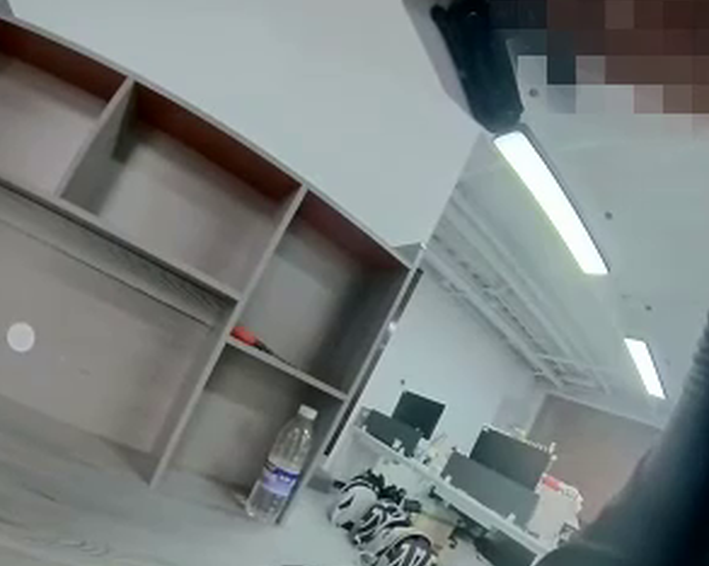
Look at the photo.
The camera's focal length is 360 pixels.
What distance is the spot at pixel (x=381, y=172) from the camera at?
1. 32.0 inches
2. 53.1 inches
1.
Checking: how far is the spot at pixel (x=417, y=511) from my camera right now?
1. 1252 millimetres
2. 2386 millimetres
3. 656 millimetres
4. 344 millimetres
2.
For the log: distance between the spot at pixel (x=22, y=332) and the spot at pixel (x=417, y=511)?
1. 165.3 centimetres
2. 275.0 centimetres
2.
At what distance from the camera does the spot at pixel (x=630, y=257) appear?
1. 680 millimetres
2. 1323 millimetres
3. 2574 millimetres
3.
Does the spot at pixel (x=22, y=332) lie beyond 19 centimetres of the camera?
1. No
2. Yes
2.
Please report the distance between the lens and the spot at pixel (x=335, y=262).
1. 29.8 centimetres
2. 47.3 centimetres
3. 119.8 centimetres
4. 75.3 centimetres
4.
